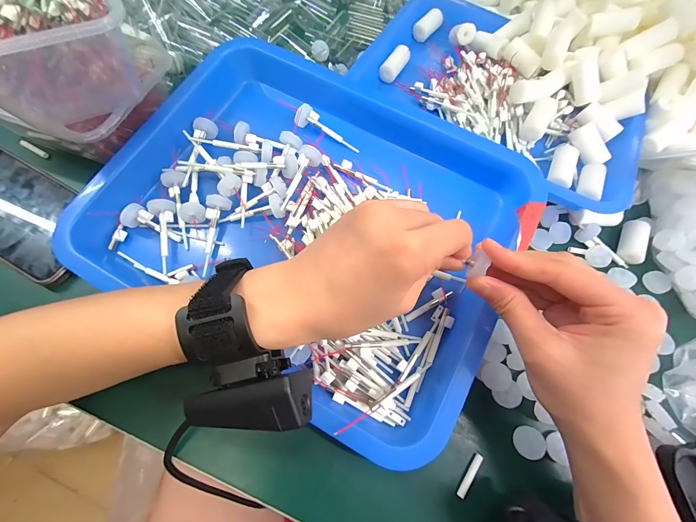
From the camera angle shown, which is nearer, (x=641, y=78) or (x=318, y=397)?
(x=318, y=397)

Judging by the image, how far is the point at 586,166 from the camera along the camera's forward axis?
0.962ft

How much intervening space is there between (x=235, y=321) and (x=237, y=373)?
1.46 inches

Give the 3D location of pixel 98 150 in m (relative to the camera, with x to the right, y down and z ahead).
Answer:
(-0.233, -0.103, 0.282)

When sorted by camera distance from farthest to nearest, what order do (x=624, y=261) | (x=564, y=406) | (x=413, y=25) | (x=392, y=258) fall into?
1. (x=413, y=25)
2. (x=624, y=261)
3. (x=564, y=406)
4. (x=392, y=258)

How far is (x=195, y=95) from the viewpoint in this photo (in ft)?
0.928

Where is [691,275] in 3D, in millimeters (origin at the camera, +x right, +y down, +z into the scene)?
(299, 13, 264)

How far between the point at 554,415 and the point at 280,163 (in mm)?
266

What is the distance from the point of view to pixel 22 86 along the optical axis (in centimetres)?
22.2

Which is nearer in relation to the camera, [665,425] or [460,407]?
[460,407]

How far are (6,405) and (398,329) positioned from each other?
0.774 feet

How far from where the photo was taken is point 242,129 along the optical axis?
0.280 m

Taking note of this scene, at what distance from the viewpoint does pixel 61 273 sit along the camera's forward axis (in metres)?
0.243

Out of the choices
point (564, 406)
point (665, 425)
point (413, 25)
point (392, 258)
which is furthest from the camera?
point (413, 25)

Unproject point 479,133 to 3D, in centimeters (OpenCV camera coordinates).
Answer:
(13.1, -12.7, 30.2)

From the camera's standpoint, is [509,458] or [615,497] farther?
[509,458]

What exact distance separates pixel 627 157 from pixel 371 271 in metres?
0.306

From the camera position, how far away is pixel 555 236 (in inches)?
11.39

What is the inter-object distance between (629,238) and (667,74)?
180 mm

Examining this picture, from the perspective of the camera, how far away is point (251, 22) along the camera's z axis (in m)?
0.375

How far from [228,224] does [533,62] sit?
34.9cm

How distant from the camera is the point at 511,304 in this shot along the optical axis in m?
0.180

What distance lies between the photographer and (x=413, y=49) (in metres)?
0.360
